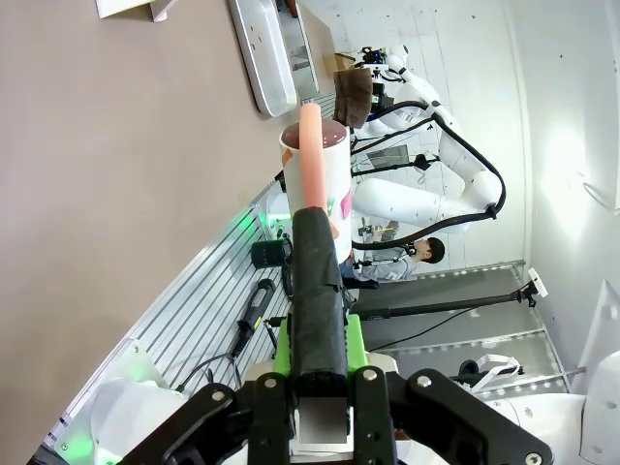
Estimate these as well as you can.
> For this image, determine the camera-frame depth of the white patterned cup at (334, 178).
I'd say 20.0 centimeters.
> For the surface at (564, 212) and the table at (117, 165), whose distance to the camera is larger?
The farther one is the surface at (564, 212).
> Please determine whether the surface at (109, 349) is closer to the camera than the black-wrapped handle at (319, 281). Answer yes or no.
no
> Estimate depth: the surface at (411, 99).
The surface at (411, 99) sits about 105.9 centimeters away.
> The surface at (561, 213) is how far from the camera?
Around 275.7 centimeters.
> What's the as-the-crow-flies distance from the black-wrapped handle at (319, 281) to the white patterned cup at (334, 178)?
About 8.4 centimeters, straight-line.
